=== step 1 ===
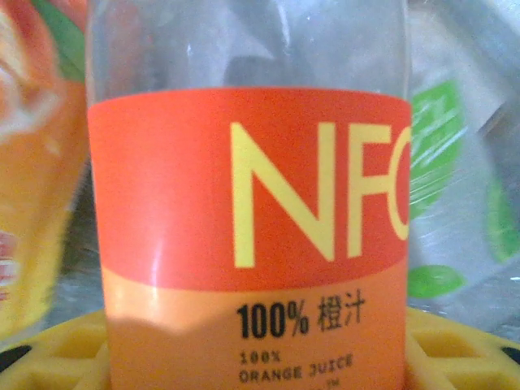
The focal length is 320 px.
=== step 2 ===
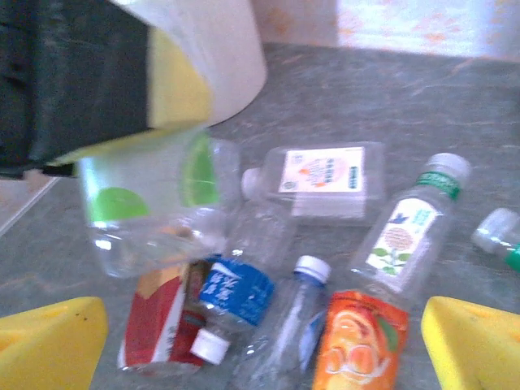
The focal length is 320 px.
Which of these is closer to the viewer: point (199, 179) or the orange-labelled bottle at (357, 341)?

Point (199, 179)

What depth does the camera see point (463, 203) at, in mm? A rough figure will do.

Roughly 334 millimetres

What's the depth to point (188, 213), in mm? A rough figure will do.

Roughly 137 millimetres

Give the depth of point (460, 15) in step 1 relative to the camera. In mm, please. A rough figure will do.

Roughly 119 millimetres

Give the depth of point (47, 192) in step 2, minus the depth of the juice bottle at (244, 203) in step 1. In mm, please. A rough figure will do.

524 millimetres

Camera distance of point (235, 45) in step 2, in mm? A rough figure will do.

Roughly 463 millimetres

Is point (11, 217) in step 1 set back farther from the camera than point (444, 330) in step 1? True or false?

True

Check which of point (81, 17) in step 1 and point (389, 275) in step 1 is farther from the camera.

Point (81, 17) in step 1

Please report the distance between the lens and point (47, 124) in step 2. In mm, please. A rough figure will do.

Roughly 95 millimetres

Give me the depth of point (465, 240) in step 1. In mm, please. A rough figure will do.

Roughly 113 millimetres

